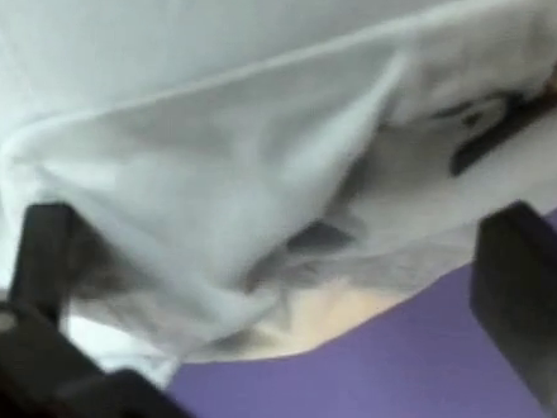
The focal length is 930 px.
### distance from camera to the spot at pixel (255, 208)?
The spot at pixel (255, 208) sits about 127 millimeters away.

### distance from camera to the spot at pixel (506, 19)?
The spot at pixel (506, 19) sits about 108 millimeters away.

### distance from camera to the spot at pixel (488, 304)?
The spot at pixel (488, 304) sits about 169 millimeters away.

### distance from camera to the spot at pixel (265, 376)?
The spot at pixel (265, 376) sits about 619 millimeters away.

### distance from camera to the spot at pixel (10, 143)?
The spot at pixel (10, 143) sits about 136 millimeters away.

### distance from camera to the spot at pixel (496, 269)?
The spot at pixel (496, 269) sits about 164 millimeters away.

